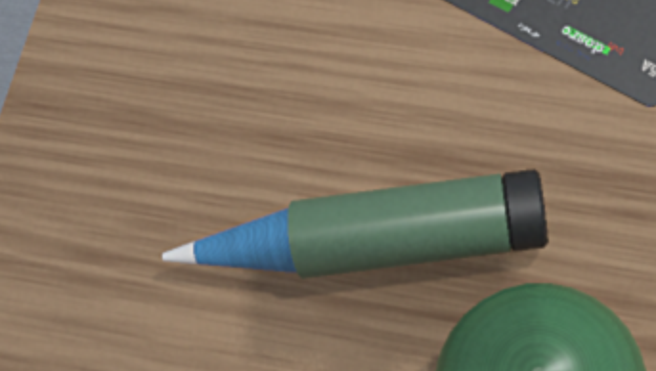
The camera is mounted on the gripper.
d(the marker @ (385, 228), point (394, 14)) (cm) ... 6
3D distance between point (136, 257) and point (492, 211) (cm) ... 9
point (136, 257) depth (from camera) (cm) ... 24
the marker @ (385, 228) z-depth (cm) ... 21
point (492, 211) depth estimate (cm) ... 20
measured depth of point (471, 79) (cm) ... 23
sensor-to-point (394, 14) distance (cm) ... 24
